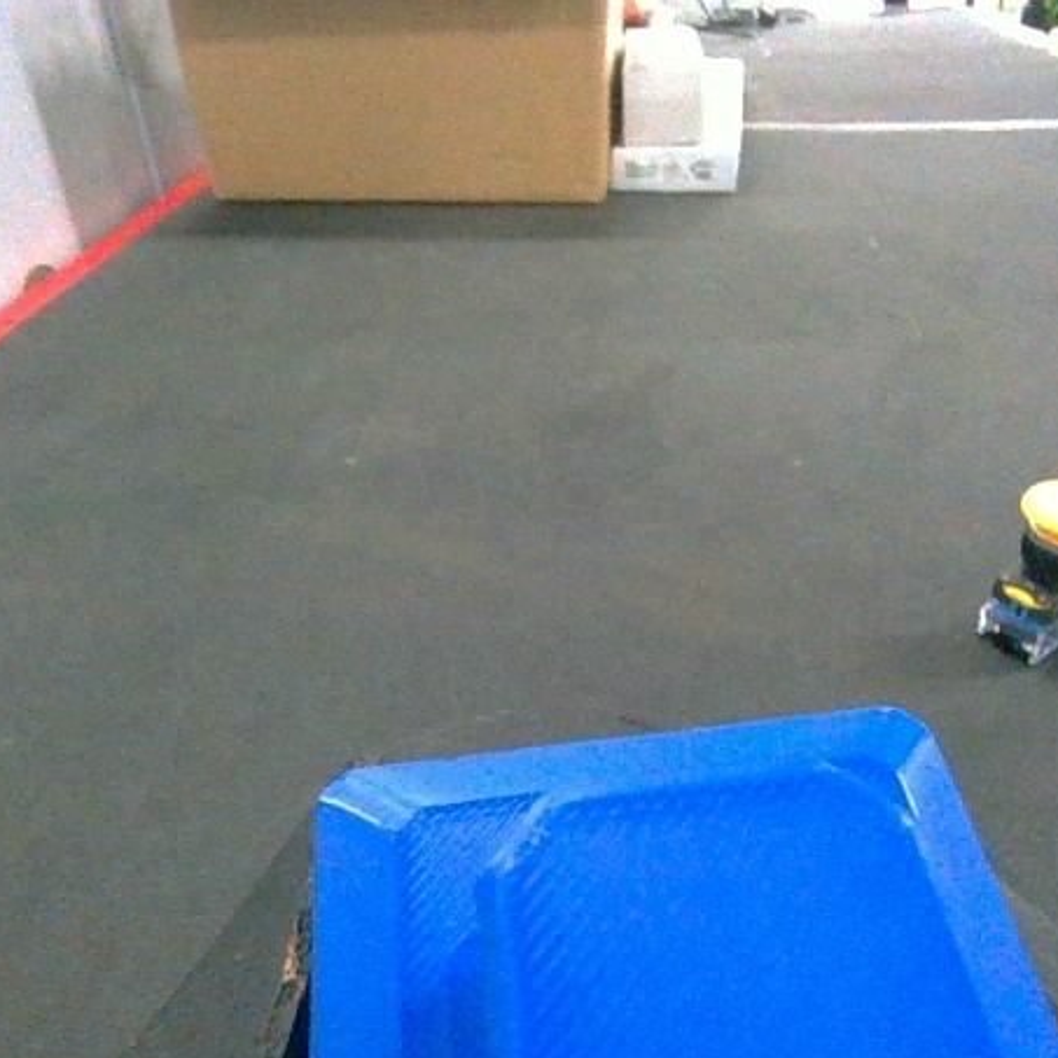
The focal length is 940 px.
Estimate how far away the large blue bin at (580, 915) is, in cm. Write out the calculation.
Physical span: about 4.8 cm
Opposite edges: (316, 915), (1010, 915)
Span in pixels = 1010 - 316 = 694 px
Depth = focal length * physical span / span in pixels = 940 * 4.8 / 694 = 6.5 cm
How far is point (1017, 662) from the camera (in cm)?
43.8
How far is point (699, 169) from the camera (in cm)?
103.9
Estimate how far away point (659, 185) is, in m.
1.05
